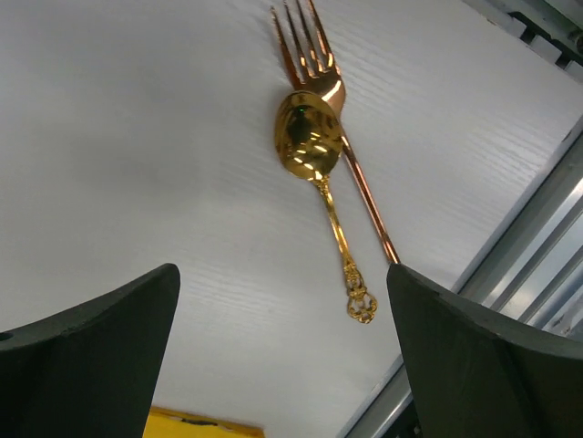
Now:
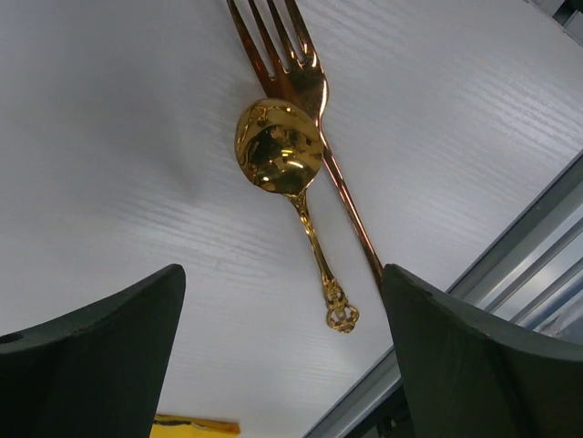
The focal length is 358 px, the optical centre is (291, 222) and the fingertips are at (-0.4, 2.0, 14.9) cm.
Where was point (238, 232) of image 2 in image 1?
[267, 218]
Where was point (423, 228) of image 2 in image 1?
[430, 214]
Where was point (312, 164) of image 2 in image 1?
[335, 147]
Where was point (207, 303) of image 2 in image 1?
[235, 291]
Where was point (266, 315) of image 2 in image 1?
[291, 302]
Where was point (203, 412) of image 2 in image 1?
[230, 414]
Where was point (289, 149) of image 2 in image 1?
[316, 131]
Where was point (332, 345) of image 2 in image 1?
[353, 338]
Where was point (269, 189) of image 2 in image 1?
[299, 171]
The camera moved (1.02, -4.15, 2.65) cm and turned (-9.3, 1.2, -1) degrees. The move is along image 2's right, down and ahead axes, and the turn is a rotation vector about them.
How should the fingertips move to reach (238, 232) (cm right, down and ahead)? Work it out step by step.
Match in image 1: (267, 218)
Lens distortion: small
Without the rotation = (267, 218) rotated by (9.3, -1.2, 1) degrees = (260, 159)
Parallax in y = 159 - 232 = -73 px
Pixels from centre = 159 - 222 = -63 px
Depth = (focal length * move down - pixels from centre * move ahead) / parallax = (358 * (-4.15) - (-63) * 2.65) / (-73) = (-1485.7 - (-166.95)) / (-73) = -1318.75 / (-73) = 18.1 cm
Right of the camera = (x - centre x) * depth / focal length = (238 - 291) * 18.1 / 358 = -2.7 cm
Down from the camera = (y - centre y) * depth / focal length = (232 - 222) * 18.1 / 358 = 0.5 cm
Offset = (right, down, depth) - fingertips = (-2.7, 0.5, 18.1) - (-0.4, 2.0, 14.9) = (-2.3, -1.5, 3.2) cm
Between the fingers? no
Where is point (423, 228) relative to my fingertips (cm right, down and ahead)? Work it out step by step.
Match in image 1: (430, 214)
Lens distortion: small
Without the rotation = (430, 214) rotated by (9.3, -1.2, 1) degrees = (424, 158)
Parallax in y = 158 - 228 = -70 px
Pixels from centre = 158 - 222 = -64 px
Depth = (focal length * move down - pixels from centre * move ahead) / parallax = (358 * (-4.15) - (-64) * 2.65) / (-70) = (-1485.7 - (-169.6)) / (-70) = -1316.1 / (-70) = 18.8 cm
Right of the camera = (x - centre x) * depth / focal length = (423 - 291) * 18.8 / 358 = 6.9 cm
Down from the camera = (y - centre y) * depth / focal length = (228 - 222) * 18.8 / 358 = 0.3 cm
Offset = (right, down, depth) - fingertips = (6.9, 0.3, 18.8) - (-0.4, 2.0, 14.9) = (7.3, -1.7, 3.9) cm
Between the fingers? no
